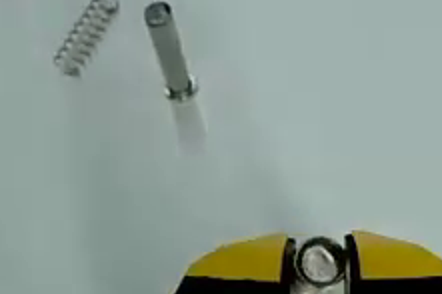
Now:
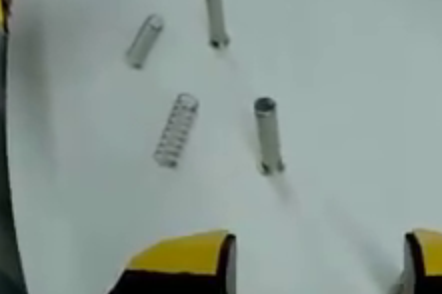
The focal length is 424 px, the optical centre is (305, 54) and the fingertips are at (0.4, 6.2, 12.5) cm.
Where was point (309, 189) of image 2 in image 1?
[219, 119]
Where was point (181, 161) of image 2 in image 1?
[85, 69]
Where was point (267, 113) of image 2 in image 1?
[161, 21]
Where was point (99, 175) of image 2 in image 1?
[0, 77]
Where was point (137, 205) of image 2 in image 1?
[28, 116]
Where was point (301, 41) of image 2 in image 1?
out of view
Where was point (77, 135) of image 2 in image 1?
out of view
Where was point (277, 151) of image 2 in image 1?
[183, 70]
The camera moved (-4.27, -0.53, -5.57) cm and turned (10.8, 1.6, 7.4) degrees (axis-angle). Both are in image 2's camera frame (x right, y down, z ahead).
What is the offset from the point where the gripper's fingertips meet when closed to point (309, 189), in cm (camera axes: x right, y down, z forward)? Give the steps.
Match in image 1: (219, 119)
Lens distortion: small
Corrected for the turn = (219, 119) rotated by (-10.8, -1.6, -7.4) degrees = (217, 217)
Shift in x = 217 − 309 = -92 px
Pixels from centre = 217 − 305 = -88 px
Depth = (focal length × move right − pixels from centre × move ahead) / shift = (424 × (-4.27) − (-88) × (-5.57)) / (-92) = (-1810.48 − 490.16) / (-92) = -2300.64 / (-92) = 25.0 cm
Right of the camera ≈ 0.2 cm
Down from the camera ≈ 8.2 cm
From the fingertips = (right, down, depth) − fingertips = (0.2, 8.2, 25.0) − (0.4, 6.2, 12.5) = (-0.2, 2.0, 12.5) cm
Would closing now pinch that exact spot? no
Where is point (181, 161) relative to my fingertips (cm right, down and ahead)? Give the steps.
Match in image 1: (85, 69)
Lens distortion: too large to triangulate
Estimated depth ≈ 25.7 cm
Right of the camera ≈ -7.9 cm
Down from the camera ≈ 6.8 cm
From the fingertips = (right, down, depth) − fingertips = (-7.9, 6.8, 25.7) − (0.4, 6.2, 12.5) = (-8.3, 0.6, 13.2) cm
Would closing now pinch that exact spot? no
